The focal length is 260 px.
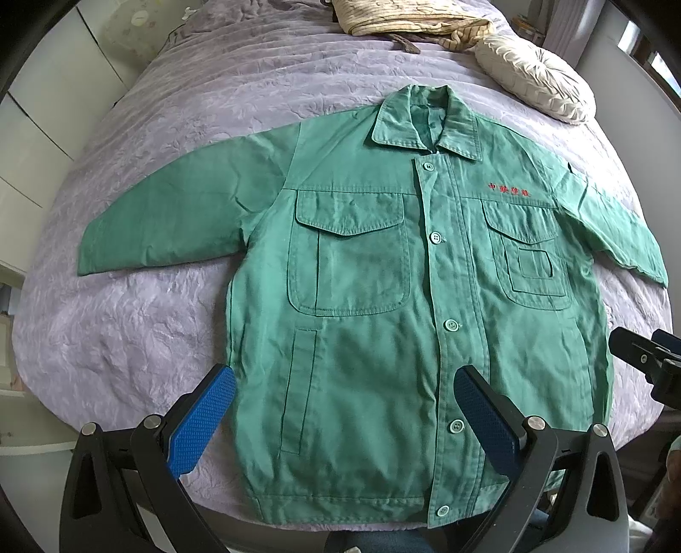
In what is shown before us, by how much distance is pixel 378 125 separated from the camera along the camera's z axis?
13.13 inches

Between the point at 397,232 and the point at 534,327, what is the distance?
0.20 meters

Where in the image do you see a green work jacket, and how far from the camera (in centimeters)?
(366, 297), 28.2 centimeters

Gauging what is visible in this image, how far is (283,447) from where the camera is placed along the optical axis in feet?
0.77

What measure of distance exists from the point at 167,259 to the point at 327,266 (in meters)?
0.22

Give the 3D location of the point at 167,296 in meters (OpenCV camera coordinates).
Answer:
(-0.223, 0.007, 0.282)

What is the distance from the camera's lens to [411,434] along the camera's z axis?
22.5 centimetres

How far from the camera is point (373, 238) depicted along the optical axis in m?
0.30

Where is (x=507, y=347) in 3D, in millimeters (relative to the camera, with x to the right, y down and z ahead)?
(176, 61, 239)

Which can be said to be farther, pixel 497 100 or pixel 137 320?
pixel 497 100

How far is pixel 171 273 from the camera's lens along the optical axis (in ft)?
0.98

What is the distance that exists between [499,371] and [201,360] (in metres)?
0.32

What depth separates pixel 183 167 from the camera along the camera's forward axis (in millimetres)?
333

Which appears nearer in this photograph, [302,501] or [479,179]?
[302,501]

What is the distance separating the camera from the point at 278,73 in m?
0.41

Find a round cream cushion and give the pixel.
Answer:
[536,75]

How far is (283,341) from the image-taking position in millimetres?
272

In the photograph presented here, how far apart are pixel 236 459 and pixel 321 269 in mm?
232

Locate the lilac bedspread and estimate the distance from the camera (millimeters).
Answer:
[140,332], 261 millimeters
